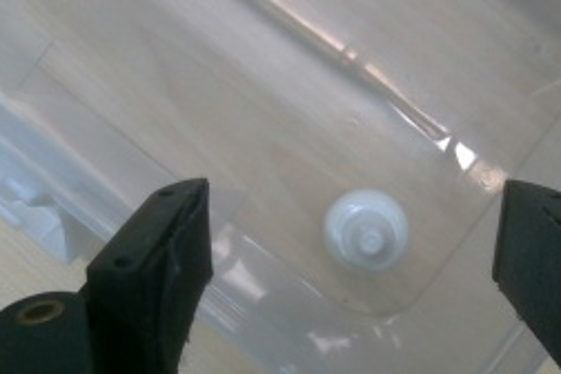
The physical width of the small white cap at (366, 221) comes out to 3.7 centimetres.
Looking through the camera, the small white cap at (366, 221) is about 22.5 centimetres away.
